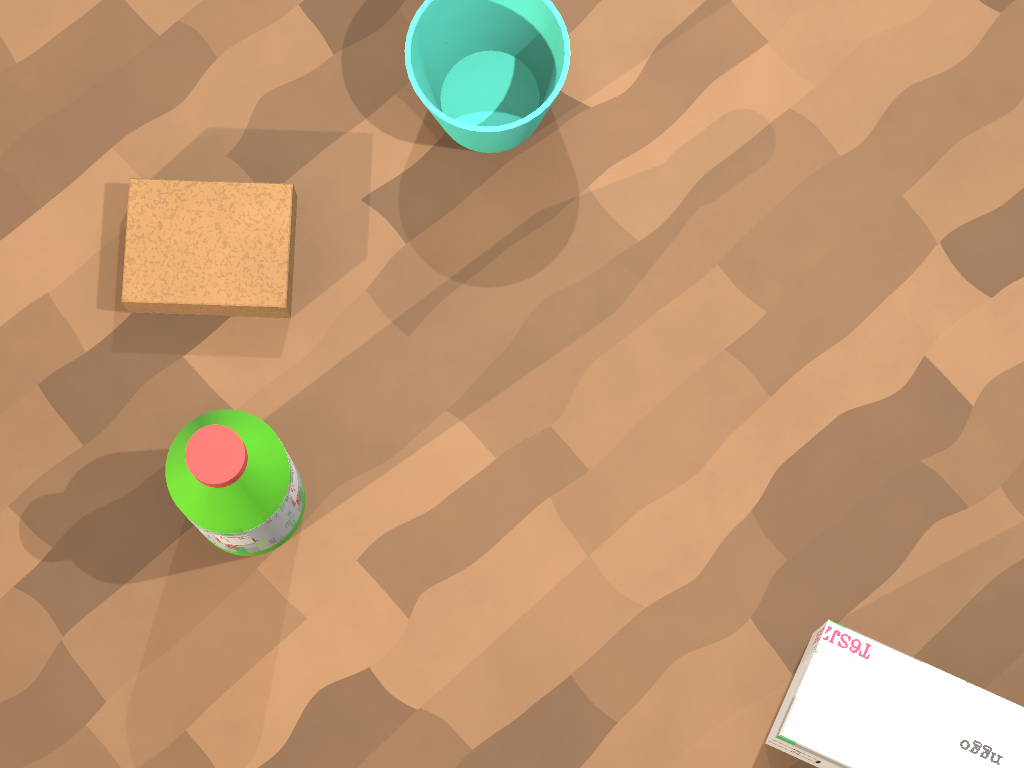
From this vantage point, how far off is the bottle at (235, 482)? (in centimetres) Just the number.

132

What's the length of the vector from the cup at (487, 67) to the bottle at (235, 482)? (in centimetres) Just the number.

32

what is distance of the spot at (510, 77) to the camera
(in centimetres) Just the number.

150

